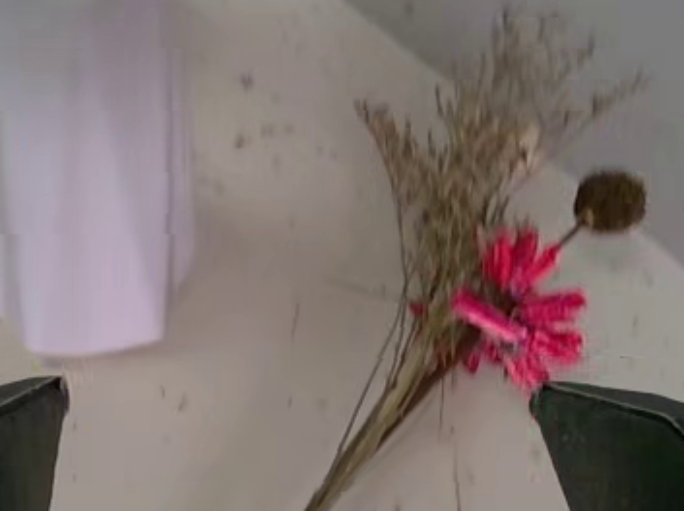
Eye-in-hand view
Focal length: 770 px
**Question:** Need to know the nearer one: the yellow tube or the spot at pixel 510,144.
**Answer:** Not in this picture.

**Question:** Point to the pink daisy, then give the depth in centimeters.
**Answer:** 520,312, 25.5 centimeters

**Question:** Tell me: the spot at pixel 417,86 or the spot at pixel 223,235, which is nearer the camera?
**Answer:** spot at pixel 223,235

